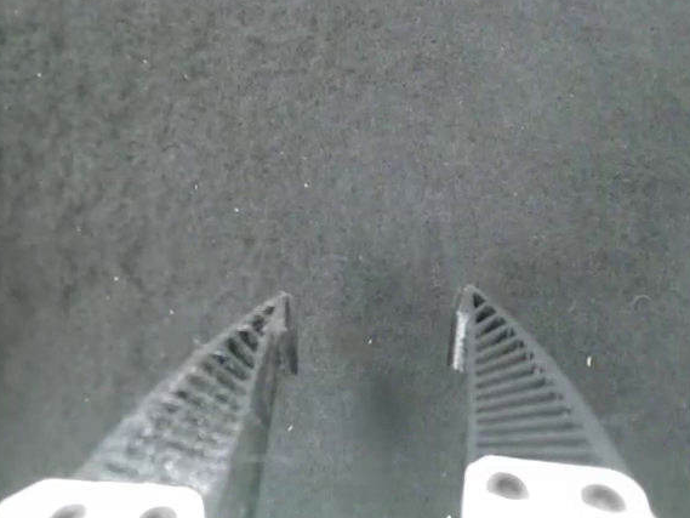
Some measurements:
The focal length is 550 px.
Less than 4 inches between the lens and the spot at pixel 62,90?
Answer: nope
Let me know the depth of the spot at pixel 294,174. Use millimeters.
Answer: about 162 millimeters
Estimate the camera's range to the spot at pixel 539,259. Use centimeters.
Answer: about 15.9 centimeters
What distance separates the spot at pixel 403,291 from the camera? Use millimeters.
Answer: about 157 millimeters
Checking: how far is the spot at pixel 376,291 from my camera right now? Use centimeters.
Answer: about 15.6 centimeters
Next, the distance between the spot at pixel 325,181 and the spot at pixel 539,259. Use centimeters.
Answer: about 6.6 centimeters
